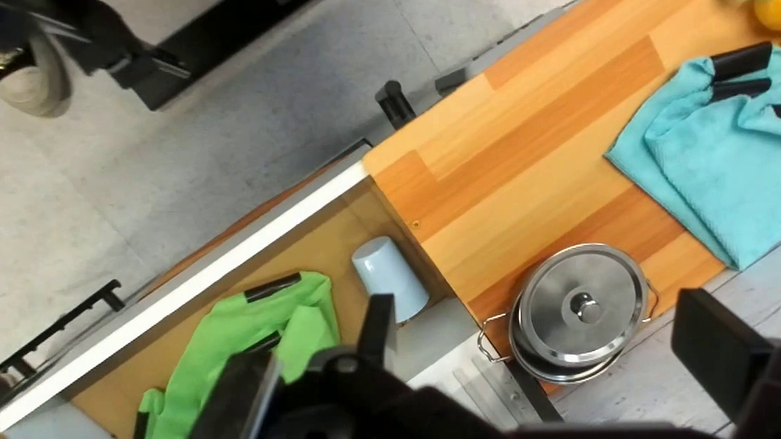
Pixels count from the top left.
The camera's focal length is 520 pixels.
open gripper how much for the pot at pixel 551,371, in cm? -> 11
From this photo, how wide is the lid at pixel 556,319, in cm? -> 10
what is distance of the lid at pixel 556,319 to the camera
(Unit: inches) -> 15
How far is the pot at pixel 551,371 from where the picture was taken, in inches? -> 15
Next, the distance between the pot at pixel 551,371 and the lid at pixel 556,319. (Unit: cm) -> 4
